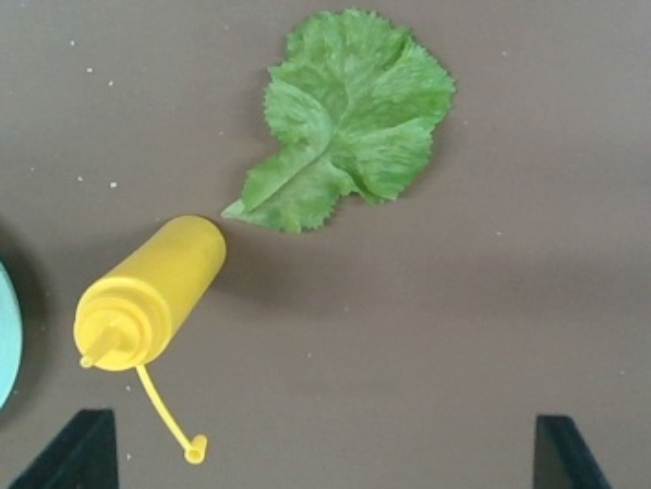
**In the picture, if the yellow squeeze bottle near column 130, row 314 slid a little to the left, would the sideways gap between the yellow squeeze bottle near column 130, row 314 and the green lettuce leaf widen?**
yes

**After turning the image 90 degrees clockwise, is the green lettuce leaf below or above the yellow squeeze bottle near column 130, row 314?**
below

